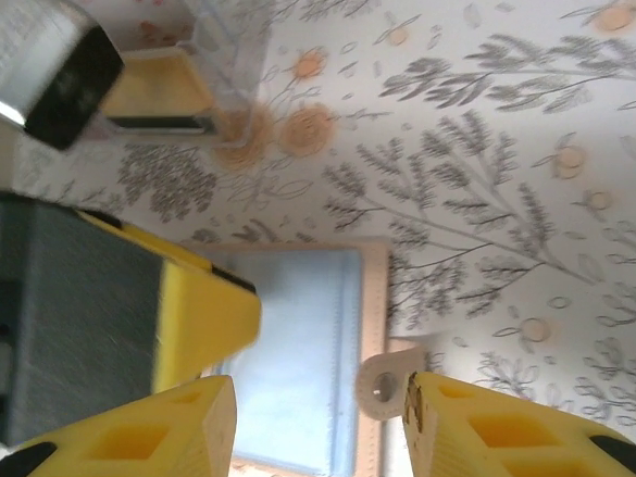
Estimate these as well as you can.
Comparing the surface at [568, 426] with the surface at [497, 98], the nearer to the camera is the surface at [568, 426].
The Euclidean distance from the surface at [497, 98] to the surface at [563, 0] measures 0.049 metres.
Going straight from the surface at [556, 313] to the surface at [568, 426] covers 0.107 metres.
